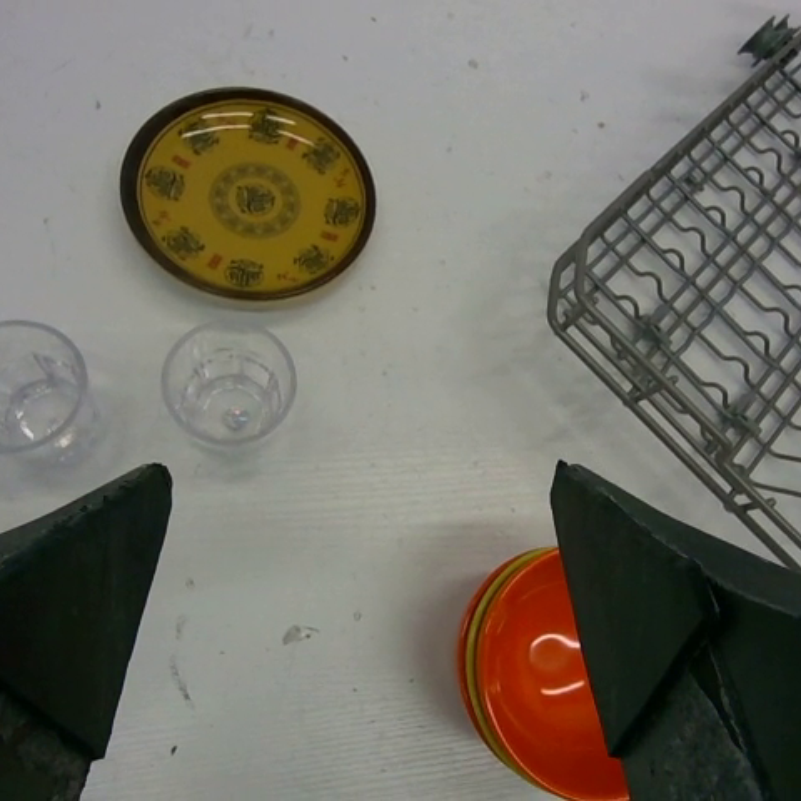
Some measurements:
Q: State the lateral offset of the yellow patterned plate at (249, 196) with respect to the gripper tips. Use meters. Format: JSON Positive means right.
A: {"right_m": -0.078}
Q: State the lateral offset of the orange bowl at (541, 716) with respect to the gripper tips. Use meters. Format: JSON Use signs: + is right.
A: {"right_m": 0.080}
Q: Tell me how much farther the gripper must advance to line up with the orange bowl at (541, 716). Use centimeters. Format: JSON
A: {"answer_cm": 1.3}
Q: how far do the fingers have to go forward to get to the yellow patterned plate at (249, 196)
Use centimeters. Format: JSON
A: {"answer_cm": 28.5}
